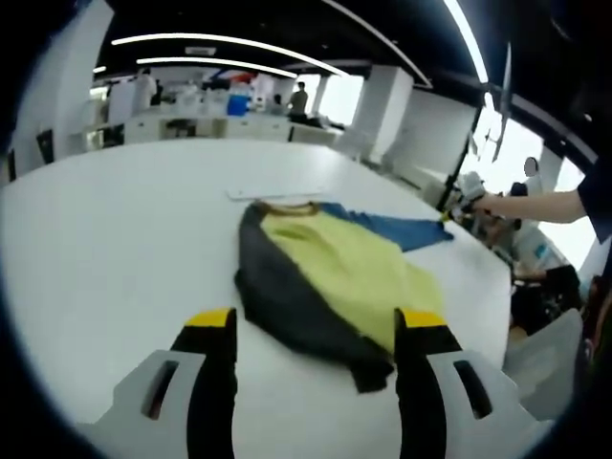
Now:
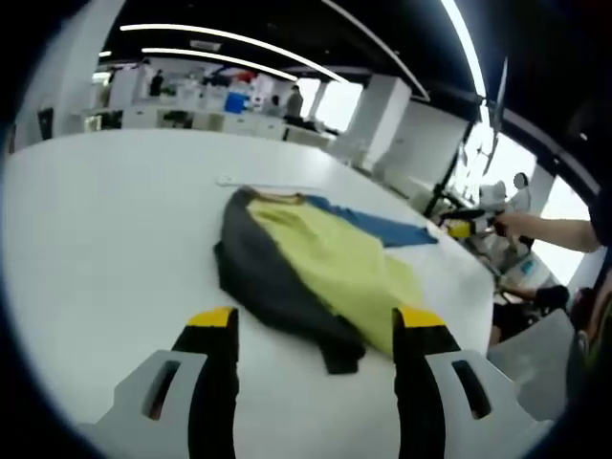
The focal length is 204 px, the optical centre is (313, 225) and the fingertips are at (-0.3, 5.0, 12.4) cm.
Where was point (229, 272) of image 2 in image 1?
[252, 301]
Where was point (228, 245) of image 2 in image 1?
[247, 271]
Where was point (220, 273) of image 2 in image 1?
[244, 305]
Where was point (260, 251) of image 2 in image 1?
[280, 274]
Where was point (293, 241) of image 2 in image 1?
[310, 258]
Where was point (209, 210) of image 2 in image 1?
[223, 229]
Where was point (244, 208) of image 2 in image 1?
[258, 227]
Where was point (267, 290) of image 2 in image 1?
[290, 314]
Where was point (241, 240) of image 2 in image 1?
[259, 264]
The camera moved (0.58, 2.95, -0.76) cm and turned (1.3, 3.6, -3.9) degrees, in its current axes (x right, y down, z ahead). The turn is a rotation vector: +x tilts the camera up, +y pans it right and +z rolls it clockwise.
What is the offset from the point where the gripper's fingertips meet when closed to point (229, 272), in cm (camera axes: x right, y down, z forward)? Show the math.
Match in image 1: (252, 301)
Lens distortion: too large to triangulate
Depth ≈ 20.2 cm
Right of the camera ≈ -9.1 cm
Down from the camera ≈ 5.0 cm
Offset = (right, down, depth) - fingertips = (-9.1, 5.0, 20.2) - (-0.3, 5.0, 12.4) = (-8.8, 0.0, 7.8) cm
Would closing now pinch that exact spot? no
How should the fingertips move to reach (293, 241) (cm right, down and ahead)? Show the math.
Match in image 1: (310, 258)
Lens distortion: small
Without the rotation = (310, 258) rotated by (-1.3, -3.6, 3.9) degrees = (295, 262)
Shift in y = 262 - 241 = 21 px
Pixels from centre = 262 - 225 = 37 px
Depth = (focal length × move down - pixels from centre × move ahead) / shift = (204 × 2.95 - 37 × (-0.76)) / 21 = (601.8 - (-28.12)) / 21 = 629.92 / 21 = 30.0 cm
Right of the camera = (x - centre x) × depth / focal length = (293 - 313) × 30.0 / 204 = -2.9 cm
Down from the camera = (y - centre y) × depth / focal length = (241 - 225) × 30.0 / 204 = 2.4 cm
Offset = (right, down, depth) - fingertips = (-2.9, 2.4, 30.0) - (-0.3, 5.0, 12.4) = (-2.6, -2.6, 17.6) cm
Would closing now pinch that exact spot? no
